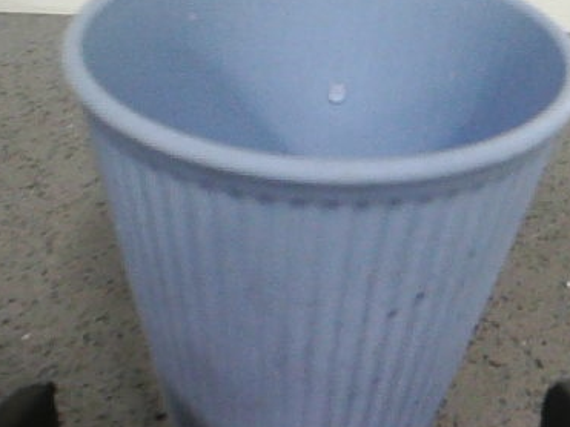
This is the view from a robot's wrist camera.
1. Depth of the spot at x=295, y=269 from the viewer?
Around 10.0 cm
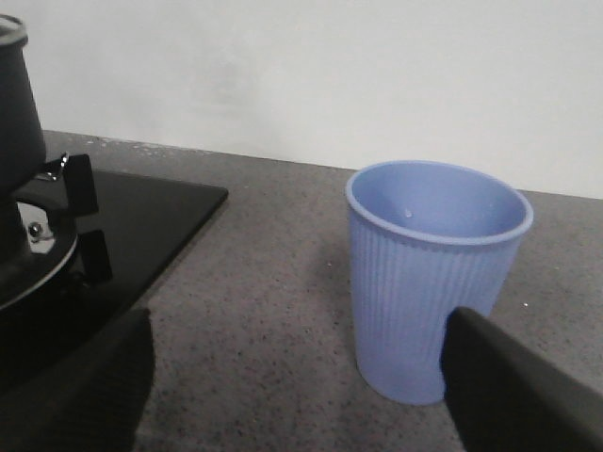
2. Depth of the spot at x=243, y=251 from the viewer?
Around 35.9 cm
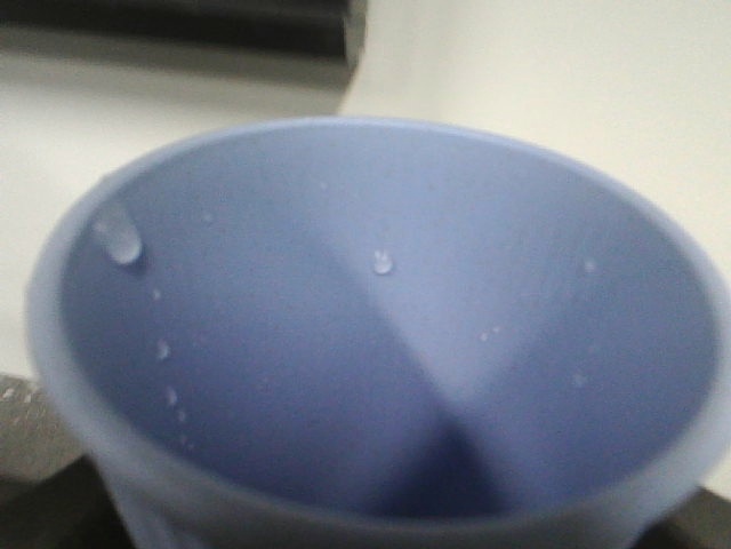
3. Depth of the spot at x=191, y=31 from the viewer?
Around 28.7 cm
